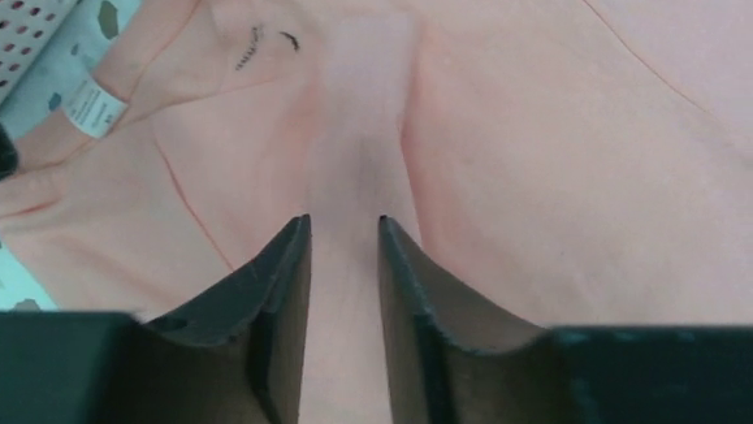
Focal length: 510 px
Moving forward 0.2 m along where it's aimed, does the hand stay short of the cloth at (485, 47)?
No
With 0.05 m more along my pointing direction, would I still be short of the small white label at (92, 109)?
Yes
how much left or right till im lined up with the cloth at (485, 47)
Report lengths in meters. Just the number. Count left as positive.
-0.061
Whether the small white label at (92, 109) is to the gripper's right.
No
